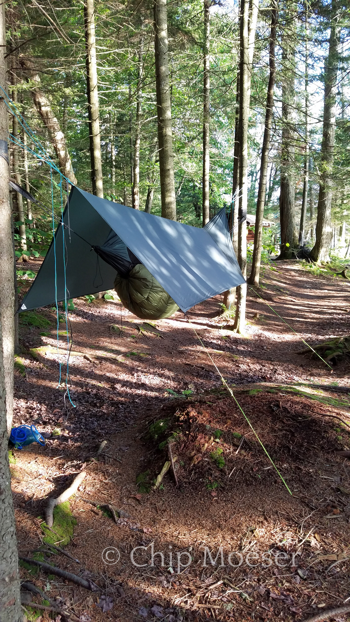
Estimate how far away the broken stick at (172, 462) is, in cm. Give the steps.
Edge pixels: (168, 443), (176, 486)
True size ~ 37.0 cm
Size in pixels = sqrt((176 - 168)**2 + (486 - 443)**2) = 44 px
Focal length ~ 350 px
Distance = focal length * true size / size in pixels = 350 * 37.0 / 44 = 294.3 cm
